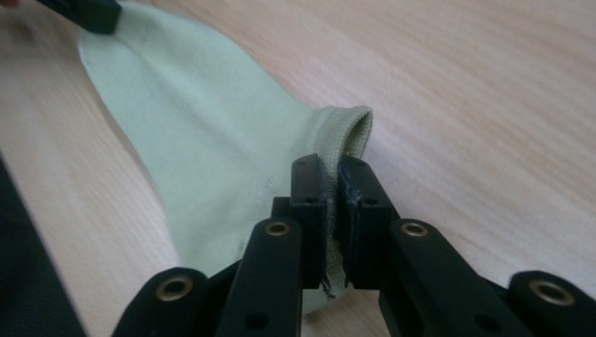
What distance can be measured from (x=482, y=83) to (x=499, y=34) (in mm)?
35

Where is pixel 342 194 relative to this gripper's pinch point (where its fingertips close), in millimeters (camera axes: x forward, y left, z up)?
(-24, -4, -1)

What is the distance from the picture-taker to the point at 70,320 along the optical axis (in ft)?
0.401

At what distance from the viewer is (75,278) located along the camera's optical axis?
130 millimetres

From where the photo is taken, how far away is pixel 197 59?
0.543 feet

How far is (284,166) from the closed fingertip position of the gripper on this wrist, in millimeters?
17

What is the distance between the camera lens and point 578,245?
0.372 feet

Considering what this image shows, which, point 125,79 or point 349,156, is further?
point 125,79

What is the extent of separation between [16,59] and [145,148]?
13.5 centimetres

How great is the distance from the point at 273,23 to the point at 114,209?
0.134 metres

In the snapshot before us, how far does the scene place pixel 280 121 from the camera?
0.445 feet

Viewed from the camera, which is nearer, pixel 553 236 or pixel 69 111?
pixel 553 236

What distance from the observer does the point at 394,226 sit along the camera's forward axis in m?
0.073

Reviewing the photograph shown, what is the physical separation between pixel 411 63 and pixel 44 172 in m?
0.197

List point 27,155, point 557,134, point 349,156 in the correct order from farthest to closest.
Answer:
1. point 27,155
2. point 557,134
3. point 349,156

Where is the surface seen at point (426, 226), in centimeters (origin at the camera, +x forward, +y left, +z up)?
(7.2, -3.0, -1.4)

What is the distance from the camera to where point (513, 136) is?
13.4cm

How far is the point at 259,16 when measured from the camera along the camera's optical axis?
0.612 ft

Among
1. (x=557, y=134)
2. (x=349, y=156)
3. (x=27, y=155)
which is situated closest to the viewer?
(x=349, y=156)

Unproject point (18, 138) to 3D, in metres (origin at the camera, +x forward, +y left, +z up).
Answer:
(0.168, 0.154, 0.017)

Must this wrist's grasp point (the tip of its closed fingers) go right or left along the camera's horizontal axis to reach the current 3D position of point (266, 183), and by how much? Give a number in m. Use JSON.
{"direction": "left", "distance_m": 0.020}

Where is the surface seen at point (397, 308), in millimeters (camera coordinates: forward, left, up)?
(68, -22, -31)

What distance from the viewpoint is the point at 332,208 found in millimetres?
93

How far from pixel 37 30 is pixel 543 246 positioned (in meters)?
0.311

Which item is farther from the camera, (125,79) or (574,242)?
(125,79)

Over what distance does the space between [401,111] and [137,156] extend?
131 mm

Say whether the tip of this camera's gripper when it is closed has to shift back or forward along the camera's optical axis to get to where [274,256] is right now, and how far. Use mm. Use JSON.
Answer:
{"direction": "back", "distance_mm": 51}
